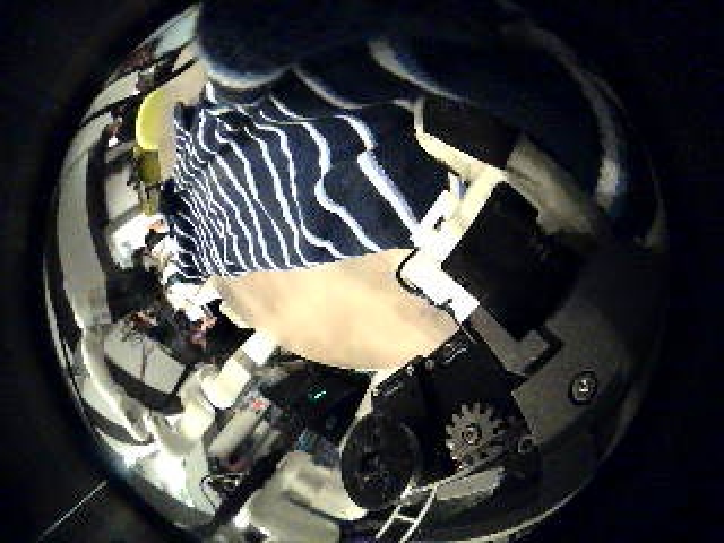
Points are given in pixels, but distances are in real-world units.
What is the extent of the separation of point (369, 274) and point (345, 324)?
9.0 centimetres

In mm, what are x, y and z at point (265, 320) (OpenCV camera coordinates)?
(-200, 118, 342)

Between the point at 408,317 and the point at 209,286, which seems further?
the point at 209,286

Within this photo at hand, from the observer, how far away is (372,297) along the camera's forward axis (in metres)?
0.156

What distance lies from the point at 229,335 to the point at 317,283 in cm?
180.9

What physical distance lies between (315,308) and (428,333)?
0.138 metres

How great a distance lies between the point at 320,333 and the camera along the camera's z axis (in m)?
0.246

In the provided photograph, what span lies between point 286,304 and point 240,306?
0.249 meters

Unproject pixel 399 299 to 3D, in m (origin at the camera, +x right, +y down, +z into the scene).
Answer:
(0.038, 0.028, 0.143)

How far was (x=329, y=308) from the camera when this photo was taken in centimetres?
19.8

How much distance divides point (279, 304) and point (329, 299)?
11.9 centimetres

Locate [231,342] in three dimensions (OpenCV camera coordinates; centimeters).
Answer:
(-120.5, 73.7, 133.8)

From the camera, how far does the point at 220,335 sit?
132.1 centimetres

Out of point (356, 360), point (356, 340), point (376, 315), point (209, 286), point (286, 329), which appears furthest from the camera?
point (209, 286)

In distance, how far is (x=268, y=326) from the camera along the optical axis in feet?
1.182

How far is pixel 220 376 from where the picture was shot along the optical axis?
14.86 inches

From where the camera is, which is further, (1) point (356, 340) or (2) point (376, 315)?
(1) point (356, 340)

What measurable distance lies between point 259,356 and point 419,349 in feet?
1.752

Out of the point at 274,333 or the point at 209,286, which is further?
the point at 209,286

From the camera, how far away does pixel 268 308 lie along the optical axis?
0.294m

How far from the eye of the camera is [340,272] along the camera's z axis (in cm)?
15.7

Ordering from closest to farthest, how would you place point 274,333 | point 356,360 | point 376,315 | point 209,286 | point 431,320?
point 431,320 → point 376,315 → point 356,360 → point 274,333 → point 209,286

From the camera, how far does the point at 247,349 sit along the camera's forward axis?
0.464m
